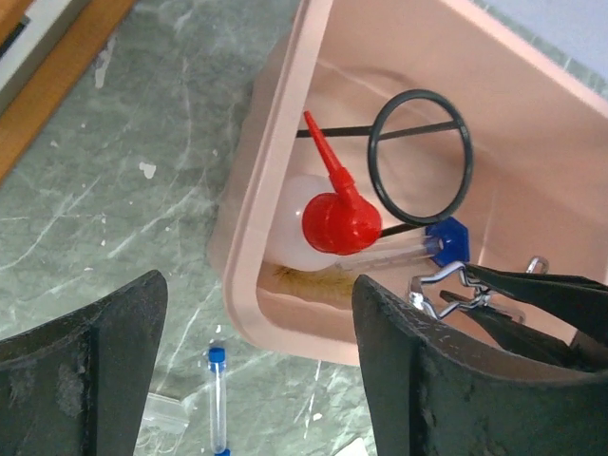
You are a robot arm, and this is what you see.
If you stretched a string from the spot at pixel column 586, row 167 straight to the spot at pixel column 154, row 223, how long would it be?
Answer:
34.4cm
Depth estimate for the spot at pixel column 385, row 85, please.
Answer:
32.9cm
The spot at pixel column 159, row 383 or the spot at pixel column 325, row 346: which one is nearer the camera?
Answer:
the spot at pixel column 325, row 346
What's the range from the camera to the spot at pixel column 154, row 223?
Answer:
29.9cm
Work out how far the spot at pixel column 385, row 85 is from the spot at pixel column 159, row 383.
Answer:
29.0cm
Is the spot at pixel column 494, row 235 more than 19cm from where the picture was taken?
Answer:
yes
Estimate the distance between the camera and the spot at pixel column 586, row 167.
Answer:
34.3cm
